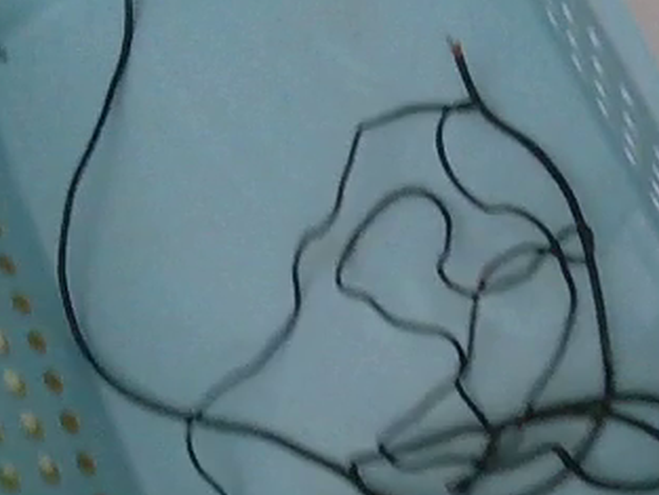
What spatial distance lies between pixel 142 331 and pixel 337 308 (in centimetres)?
7.3

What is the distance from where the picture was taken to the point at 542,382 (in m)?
0.235

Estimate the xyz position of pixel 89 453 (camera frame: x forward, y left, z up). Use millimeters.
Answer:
(276, 79, -68)

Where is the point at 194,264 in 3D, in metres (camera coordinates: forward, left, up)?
(0.288, 0.045, -0.006)

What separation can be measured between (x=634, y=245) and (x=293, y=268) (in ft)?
0.348

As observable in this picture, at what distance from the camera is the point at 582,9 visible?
6.95 inches

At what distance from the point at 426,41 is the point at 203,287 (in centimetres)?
10.9

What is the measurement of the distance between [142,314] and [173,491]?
0.062 metres

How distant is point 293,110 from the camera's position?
0.279m

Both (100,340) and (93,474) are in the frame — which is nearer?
(93,474)

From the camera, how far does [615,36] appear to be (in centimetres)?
16.1

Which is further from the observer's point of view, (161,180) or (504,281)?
(161,180)

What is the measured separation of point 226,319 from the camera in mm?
280

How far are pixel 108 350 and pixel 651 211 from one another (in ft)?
0.614

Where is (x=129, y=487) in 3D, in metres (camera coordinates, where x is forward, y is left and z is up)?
(0.281, 0.067, -0.082)

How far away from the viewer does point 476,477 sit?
23.8cm

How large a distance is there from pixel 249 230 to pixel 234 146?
0.096ft

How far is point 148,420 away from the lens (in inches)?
11.32

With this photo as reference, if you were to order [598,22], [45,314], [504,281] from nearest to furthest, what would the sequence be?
[598,22]
[504,281]
[45,314]

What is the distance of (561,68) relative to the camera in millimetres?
243

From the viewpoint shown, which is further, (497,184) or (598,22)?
(497,184)

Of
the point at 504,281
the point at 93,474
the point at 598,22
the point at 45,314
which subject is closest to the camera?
the point at 598,22

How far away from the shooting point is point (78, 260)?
0.306 metres
